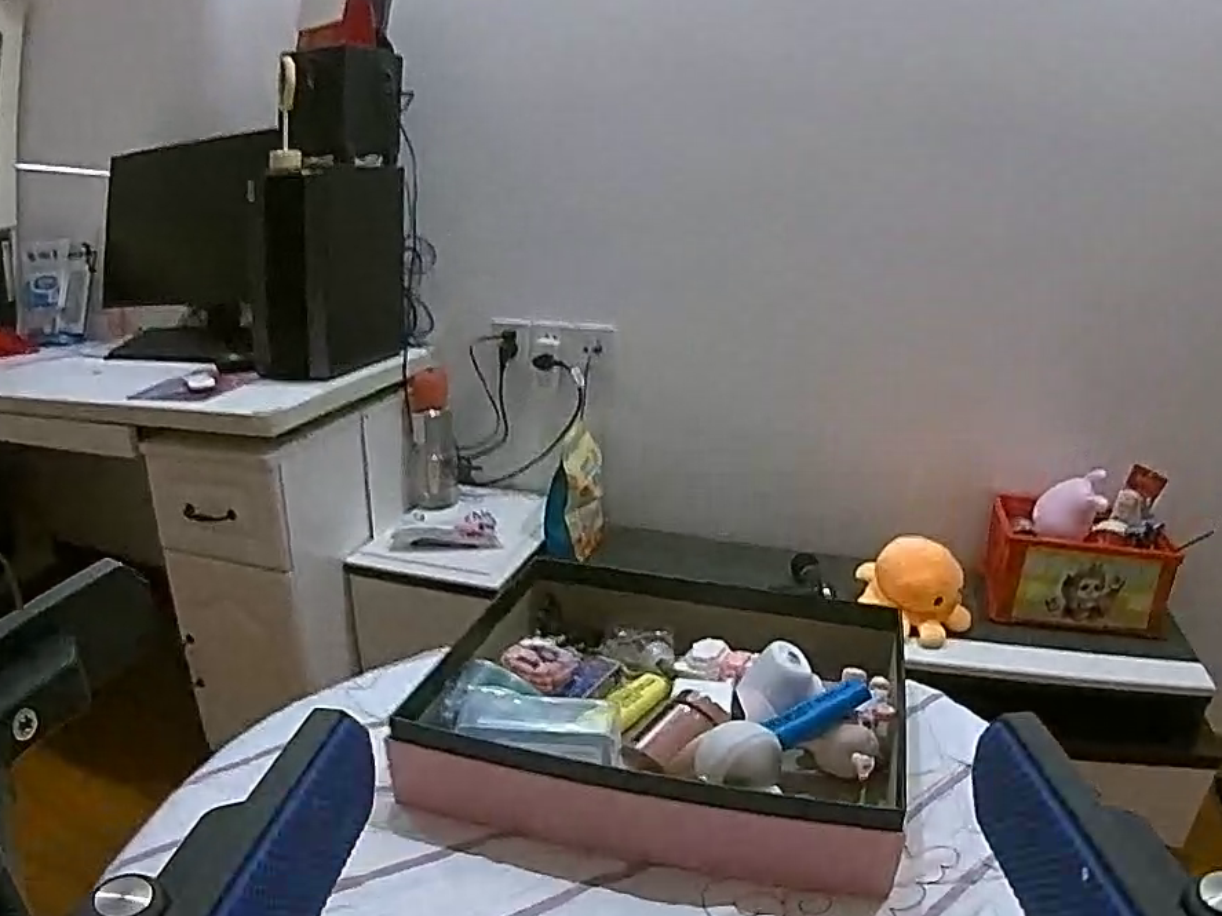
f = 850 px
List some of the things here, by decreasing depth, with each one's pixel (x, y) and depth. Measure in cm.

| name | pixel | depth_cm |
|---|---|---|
| black computer monitor | [182, 218] | 146.6 |
| black speaker | [331, 296] | 130.9 |
| red toy box | [1029, 577] | 128.9 |
| orange octopus plush toy | [919, 577] | 125.0 |
| black speaker | [346, 103] | 122.8 |
| blue cylindrical object | [810, 718] | 46.7 |
| pink storage box | [819, 832] | 38.4 |

